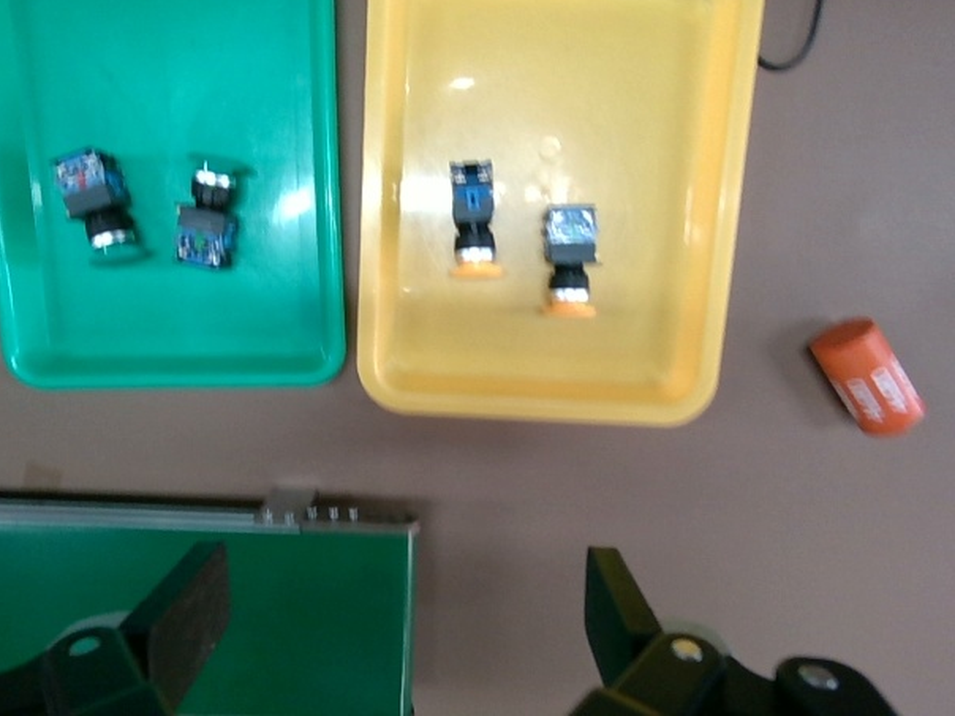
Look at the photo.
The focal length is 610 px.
the tray located at column 592, row 75 horizontal side vs hand: Right
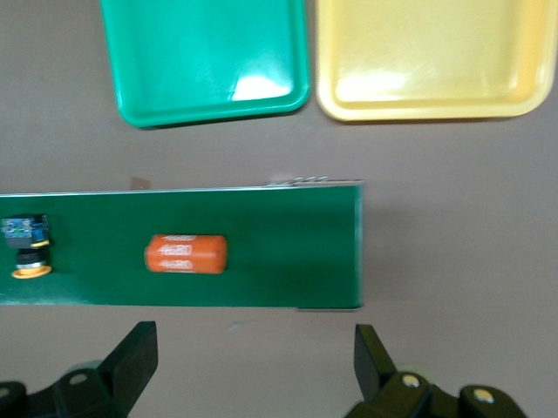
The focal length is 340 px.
the yellow tray located at column 398, row 58 horizontal side vs hand: Right
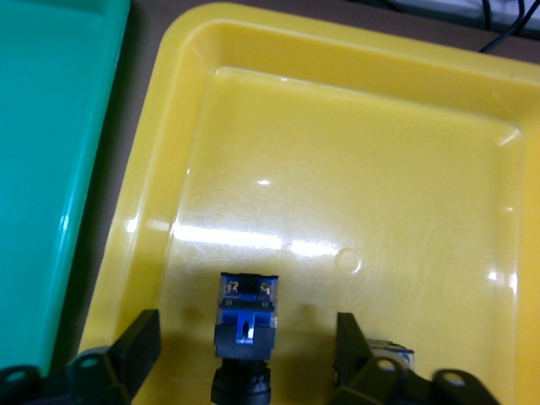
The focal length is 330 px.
the tray located at column 353, row 164 horizontal side vs hand: Right
